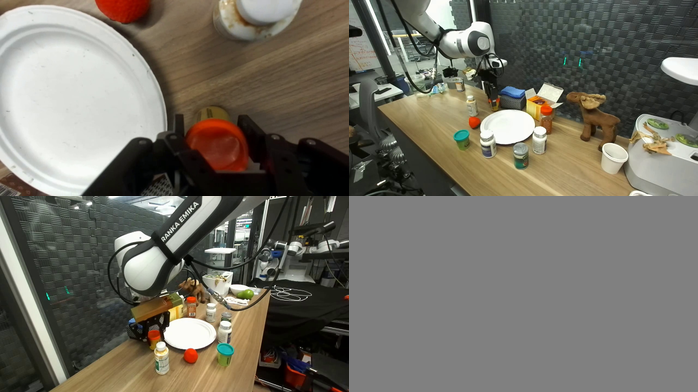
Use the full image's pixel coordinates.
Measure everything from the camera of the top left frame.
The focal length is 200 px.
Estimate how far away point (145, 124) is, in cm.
21.6
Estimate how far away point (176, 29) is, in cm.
18.6
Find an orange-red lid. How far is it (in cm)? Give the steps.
Pixel: (218, 144)
Edges: (198, 121), (247, 165)
Size in the image = √((247 − 198)² + (165 − 121)²) = 66 px
Physical size ≈ 4.6 cm
Distance = focal length × physical size ÷ size in the image = 200 × 4.6 ÷ 66 = 13.9 cm
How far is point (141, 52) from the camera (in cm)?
19.6
